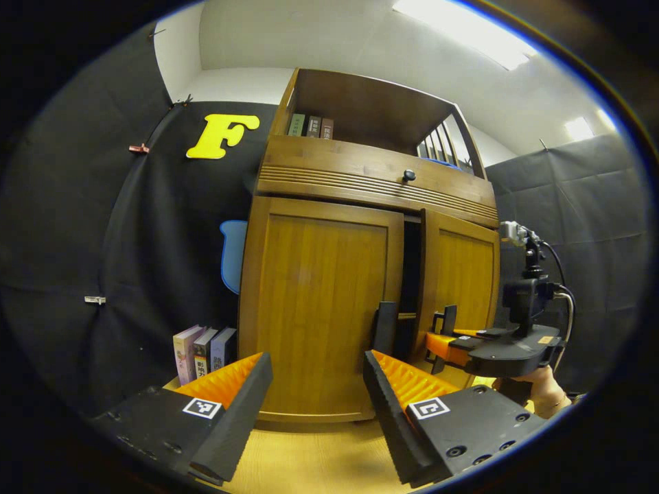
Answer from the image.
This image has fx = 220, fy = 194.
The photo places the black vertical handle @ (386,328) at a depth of 13.2 inches.
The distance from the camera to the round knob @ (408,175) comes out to 15.3 inches.
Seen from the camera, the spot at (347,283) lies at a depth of 14.0 inches.
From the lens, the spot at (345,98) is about 24.8 inches away.
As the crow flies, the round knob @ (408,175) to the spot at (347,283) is 10.2 inches.
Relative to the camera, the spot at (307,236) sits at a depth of 14.0 inches.
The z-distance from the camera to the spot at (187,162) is 28.3 inches.
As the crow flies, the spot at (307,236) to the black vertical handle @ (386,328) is 8.6 inches.
